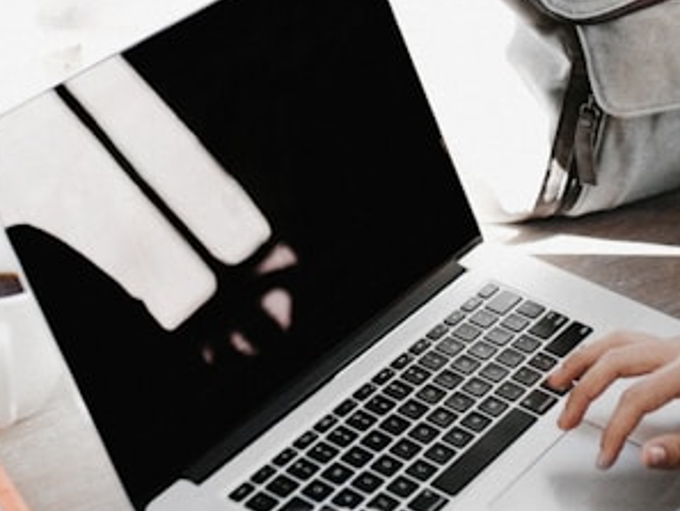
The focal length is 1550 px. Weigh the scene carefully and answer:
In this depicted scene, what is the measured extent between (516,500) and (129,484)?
22 cm

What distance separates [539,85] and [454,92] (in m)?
0.09

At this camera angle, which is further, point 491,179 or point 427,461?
point 491,179

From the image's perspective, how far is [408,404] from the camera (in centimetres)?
96

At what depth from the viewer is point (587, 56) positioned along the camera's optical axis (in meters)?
1.08

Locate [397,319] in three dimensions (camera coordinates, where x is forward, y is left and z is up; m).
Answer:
(1.03, -0.04, -0.04)

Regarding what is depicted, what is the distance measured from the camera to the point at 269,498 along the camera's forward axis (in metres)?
0.90

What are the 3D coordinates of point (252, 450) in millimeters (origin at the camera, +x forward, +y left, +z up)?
(931, 51, -115)

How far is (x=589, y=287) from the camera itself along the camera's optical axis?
3.52ft

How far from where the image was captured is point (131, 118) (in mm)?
937

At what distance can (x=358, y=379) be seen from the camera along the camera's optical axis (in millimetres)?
982

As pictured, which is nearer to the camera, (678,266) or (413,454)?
(413,454)

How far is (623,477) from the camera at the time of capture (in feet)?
3.01

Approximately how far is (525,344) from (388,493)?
170 millimetres

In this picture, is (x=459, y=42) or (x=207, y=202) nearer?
(x=207, y=202)

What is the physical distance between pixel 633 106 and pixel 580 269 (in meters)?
0.12

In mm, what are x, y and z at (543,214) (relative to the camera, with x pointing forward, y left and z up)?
(1153, -152, 31)

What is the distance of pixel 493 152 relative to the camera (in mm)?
1158

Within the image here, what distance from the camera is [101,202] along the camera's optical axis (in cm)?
91

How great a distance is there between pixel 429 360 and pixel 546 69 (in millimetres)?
244

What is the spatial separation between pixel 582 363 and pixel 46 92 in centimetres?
36
